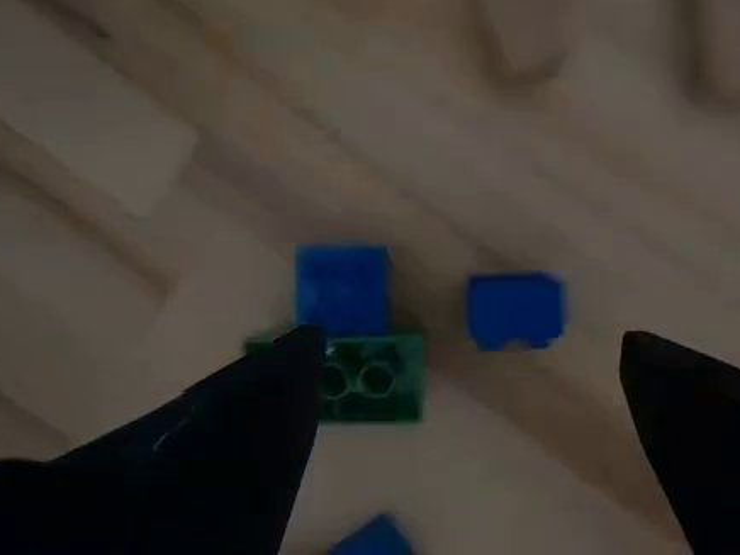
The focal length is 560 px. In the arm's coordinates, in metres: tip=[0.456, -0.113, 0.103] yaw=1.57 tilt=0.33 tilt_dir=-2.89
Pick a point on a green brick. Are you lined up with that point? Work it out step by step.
Green brick: at (360, 374)
Where the gripper would land: (479, 297)
Gap right in the picture: about -0.042 m
Gap up in the picture: about -0.029 m
Picture right, in the arm's axes = (cos(yaw), sin(yaw)) = (cos(1.57), sin(1.57)) = (0.001, 1.000)
Picture up, in the arm's axes = (-sin(yaw), cos(yaw)) = (-1.000, 0.001)
Move = gap right * picture right + gap up * picture up = -0.042 * (0.001, 1.000) + (-0.029) * (-1.000, 0.001) = (0.029, -0.042) m
Target = tip + move = (0.456, -0.113) + (0.029, -0.042) = (0.485, -0.155) m
Distance to move = sqrt(0.029^2 + (-0.042)^2) = 0.051 m
Lined up (within 0.02 m)? 0.051 >= 0.02, so no
